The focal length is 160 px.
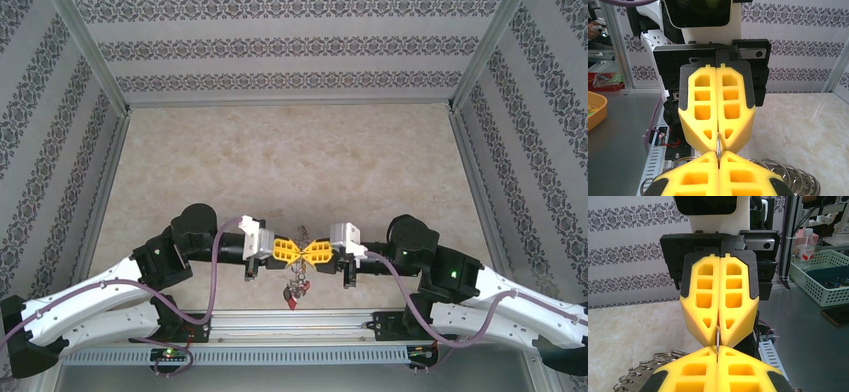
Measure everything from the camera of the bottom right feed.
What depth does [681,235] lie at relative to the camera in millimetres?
133

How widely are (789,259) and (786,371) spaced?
1.501 feet

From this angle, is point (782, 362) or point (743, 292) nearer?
point (743, 292)

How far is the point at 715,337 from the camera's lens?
0.093 meters

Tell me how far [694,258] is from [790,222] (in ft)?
1.979

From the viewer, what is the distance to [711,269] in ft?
0.383

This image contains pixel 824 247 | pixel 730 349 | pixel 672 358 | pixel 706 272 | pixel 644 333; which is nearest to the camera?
pixel 730 349

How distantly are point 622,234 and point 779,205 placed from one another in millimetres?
601

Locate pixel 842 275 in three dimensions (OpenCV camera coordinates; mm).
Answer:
(538, -82, 695)

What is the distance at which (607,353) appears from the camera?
486mm

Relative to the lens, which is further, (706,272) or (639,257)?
(639,257)

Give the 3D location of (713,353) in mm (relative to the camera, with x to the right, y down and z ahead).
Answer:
(-2, 30, 80)

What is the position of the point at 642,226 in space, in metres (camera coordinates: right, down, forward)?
(-0.288, -0.255, 0.598)

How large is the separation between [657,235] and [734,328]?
24.82 inches

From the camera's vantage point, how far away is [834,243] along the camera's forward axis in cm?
101.8

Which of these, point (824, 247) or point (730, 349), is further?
point (824, 247)

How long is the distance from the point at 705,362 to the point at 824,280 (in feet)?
2.562

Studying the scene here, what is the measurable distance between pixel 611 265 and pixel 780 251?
2.358 ft

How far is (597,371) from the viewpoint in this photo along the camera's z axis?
0.437 metres

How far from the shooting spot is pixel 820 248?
3.150 ft

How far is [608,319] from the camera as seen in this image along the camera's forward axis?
62.8cm

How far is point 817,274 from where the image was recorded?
68.0 cm

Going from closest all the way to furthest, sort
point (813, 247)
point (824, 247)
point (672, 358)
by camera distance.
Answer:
1. point (672, 358)
2. point (813, 247)
3. point (824, 247)
